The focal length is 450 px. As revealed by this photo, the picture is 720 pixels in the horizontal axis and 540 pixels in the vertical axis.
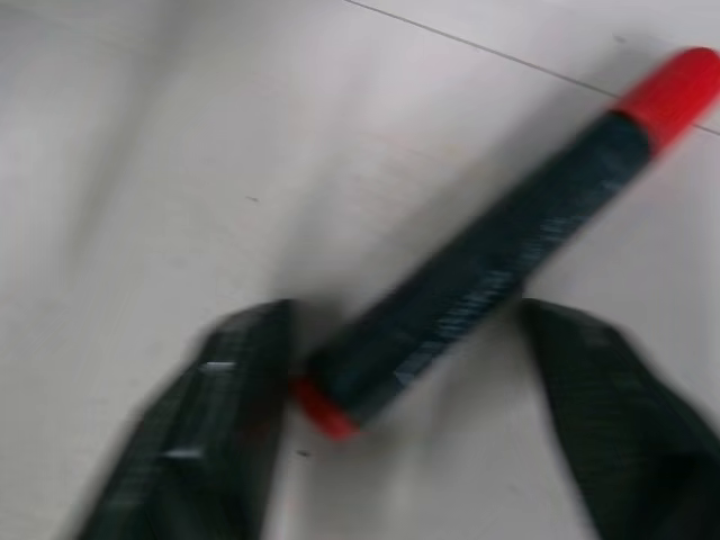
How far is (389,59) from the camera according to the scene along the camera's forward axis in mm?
115

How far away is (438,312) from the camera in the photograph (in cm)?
8.7

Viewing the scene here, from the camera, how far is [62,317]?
3.89 inches

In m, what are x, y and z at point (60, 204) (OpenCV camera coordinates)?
(-0.071, -0.016, 0.106)

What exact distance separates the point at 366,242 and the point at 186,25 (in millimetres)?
77

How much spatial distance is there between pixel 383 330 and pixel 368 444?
0.026m

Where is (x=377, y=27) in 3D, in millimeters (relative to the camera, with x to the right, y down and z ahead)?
(6, -65, 118)

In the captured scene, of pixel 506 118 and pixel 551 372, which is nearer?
pixel 551 372

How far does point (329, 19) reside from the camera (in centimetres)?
11.8

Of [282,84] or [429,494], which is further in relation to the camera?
[282,84]

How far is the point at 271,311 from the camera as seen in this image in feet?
0.288

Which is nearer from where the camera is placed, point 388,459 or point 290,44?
point 388,459

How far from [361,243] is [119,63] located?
80 millimetres

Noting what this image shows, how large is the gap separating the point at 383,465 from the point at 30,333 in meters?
0.082

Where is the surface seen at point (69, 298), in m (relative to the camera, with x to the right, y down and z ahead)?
(-0.065, 0.007, 0.100)

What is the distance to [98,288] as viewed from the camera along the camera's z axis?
0.331ft

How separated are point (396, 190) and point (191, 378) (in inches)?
2.54

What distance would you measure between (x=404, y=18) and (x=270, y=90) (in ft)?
0.136

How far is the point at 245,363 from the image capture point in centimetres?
6.9

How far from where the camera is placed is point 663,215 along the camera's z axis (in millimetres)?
103

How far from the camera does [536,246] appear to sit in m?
0.091
